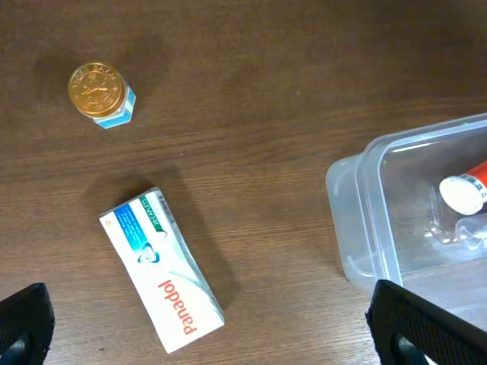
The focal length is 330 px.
left or right: which way must the gold lid be moved to line up with the gripper? -> Right.
Would moving right or moving left take the gripper away from the container located at (414, 242)? -> Left.
The gripper should steer clear of the gold lid. Does that mean moving down or up in the image? -> Down.
Within the camera frame, is the gold lid situated up or down from the container located at (414, 242)? -> Up.
